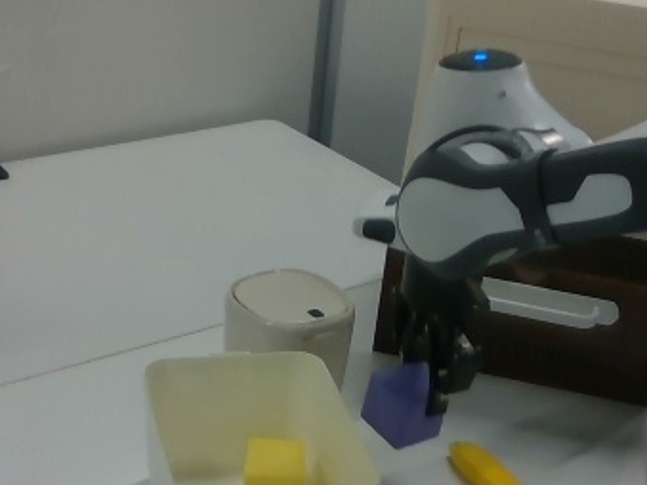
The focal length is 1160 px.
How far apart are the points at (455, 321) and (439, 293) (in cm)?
3.6
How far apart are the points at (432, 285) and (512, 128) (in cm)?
17.4
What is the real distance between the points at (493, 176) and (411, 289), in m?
0.249
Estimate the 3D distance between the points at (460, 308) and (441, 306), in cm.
1.9
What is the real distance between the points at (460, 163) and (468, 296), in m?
0.222
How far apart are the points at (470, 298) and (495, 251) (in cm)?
21.0
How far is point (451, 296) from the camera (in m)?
1.060
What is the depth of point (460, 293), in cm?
106.1
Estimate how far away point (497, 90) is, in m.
0.933
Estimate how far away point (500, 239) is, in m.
0.849
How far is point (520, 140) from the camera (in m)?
0.907
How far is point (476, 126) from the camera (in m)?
0.952
